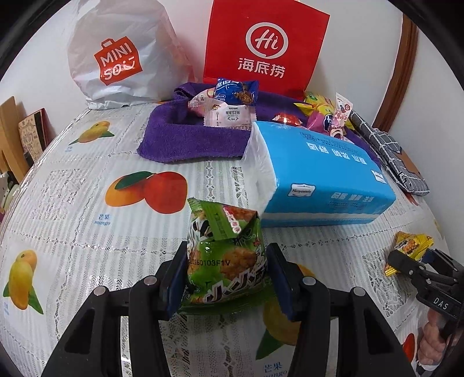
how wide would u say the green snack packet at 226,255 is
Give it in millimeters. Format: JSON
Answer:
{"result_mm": 42}
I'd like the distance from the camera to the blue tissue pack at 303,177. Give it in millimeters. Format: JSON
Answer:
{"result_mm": 110}
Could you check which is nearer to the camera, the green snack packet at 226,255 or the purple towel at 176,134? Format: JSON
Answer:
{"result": "green snack packet"}
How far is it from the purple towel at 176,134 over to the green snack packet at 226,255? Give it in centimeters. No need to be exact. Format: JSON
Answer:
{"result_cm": 14}
